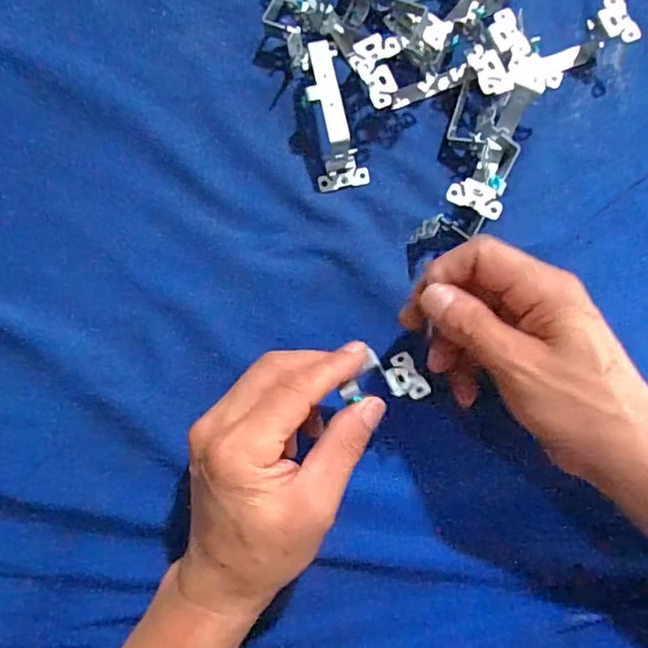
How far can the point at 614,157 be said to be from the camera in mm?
358

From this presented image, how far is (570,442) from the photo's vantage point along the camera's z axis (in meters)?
0.254

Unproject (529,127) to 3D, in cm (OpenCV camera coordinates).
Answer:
(13.6, -12.9, 36.5)

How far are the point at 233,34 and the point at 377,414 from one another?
0.280m

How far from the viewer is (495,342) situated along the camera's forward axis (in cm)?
26.3

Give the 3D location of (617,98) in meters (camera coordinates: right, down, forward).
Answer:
(0.195, -0.150, 0.368)

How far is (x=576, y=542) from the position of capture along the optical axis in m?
0.315

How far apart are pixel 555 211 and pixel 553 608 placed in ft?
0.786

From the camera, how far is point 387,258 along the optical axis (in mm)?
347

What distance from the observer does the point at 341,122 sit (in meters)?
0.340

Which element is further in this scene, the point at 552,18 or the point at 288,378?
the point at 552,18

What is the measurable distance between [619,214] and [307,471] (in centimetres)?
25.6

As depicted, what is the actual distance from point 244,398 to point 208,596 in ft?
0.311

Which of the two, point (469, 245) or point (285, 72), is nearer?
point (469, 245)

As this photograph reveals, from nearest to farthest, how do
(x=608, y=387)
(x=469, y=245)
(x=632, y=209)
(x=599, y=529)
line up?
(x=608, y=387)
(x=469, y=245)
(x=599, y=529)
(x=632, y=209)

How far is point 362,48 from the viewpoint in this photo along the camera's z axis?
1.142 ft

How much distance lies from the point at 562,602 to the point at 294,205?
0.942 feet

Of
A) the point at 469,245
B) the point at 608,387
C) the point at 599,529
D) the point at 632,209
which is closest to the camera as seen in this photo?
the point at 608,387

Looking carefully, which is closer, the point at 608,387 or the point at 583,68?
the point at 608,387

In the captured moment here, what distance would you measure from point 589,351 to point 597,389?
0.68 inches

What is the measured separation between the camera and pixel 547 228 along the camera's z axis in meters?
0.353

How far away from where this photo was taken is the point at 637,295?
1.145 feet

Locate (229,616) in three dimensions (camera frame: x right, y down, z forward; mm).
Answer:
(-45, 139, 263)
